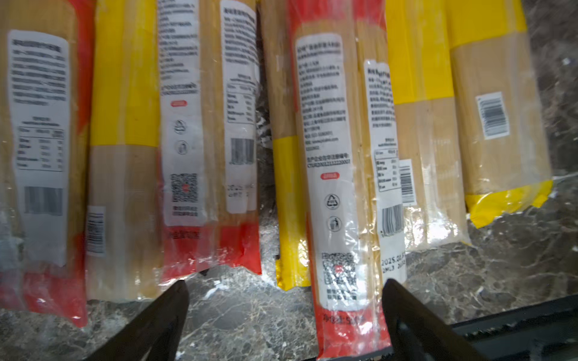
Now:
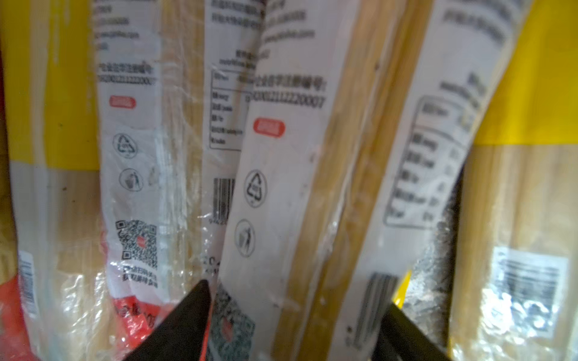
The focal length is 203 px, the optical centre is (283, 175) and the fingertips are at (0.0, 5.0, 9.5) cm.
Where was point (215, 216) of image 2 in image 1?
[232, 160]
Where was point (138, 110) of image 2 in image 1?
[188, 106]
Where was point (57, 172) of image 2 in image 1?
[132, 146]
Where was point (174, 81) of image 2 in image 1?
[207, 90]
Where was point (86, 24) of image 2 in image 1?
[151, 68]
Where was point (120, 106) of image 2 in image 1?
[177, 106]
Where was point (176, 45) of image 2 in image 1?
[208, 73]
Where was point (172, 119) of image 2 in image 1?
[207, 110]
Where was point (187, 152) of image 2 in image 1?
[215, 126]
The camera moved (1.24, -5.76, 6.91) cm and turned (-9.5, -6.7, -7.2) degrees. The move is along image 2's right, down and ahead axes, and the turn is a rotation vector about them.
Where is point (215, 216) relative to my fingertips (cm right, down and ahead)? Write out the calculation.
In image 1: (232, 160)
Lens distortion: small
With the camera's turn undone = (232, 160) rotated by (9.5, 6.7, 7.2) degrees = (260, 121)
Shift in y = 121 - 216 = -95 px
Pixels from centre = 121 - 175 = -54 px
Depth = (focal length * move down - pixels from centre * move ahead) / shift = (203 * (-5.76) - (-54) * 6.91) / (-95) = (-1169.28 - (-373.14)) / (-95) = -796.14 / (-95) = 8.4 cm
Right of the camera = (x - centre x) * depth / focal length = (215 - 283) * 8.4 / 203 = -2.8 cm
Down from the camera = (y - centre y) * depth / focal length = (216 - 175) * 8.4 / 203 = 1.7 cm
From the fingertips = (right, down, depth) - fingertips = (-2.8, 1.7, 8.4) - (0.0, 5.0, 9.5) = (-2.8, -3.3, -1.1) cm
Between the fingers? no
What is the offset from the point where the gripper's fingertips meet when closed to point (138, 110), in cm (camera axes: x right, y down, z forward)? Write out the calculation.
In image 1: (188, 106)
Lens distortion: small
With the camera's turn undone = (188, 106) rotated by (9.5, 6.7, 7.2) degrees = (221, 59)
Shift in x = 221 - 138 = 83 px
Pixels from centre = 221 - 283 = -62 px
Depth = (focal length * move right - pixels from centre * move ahead) / shift = (203 * 1.24 - (-62) * 6.91) / 83 = (251.72 - (-428.42)) / 83 = 680.14 / 83 = 8.2 cm
Right of the camera ~ -5.9 cm
Down from the camera ~ -2.4 cm
From the fingertips = (right, down, depth) - fingertips = (-5.9, -2.4, 8.2) - (0.0, 5.0, 9.5) = (-5.9, -7.4, -1.3) cm
Between the fingers? no
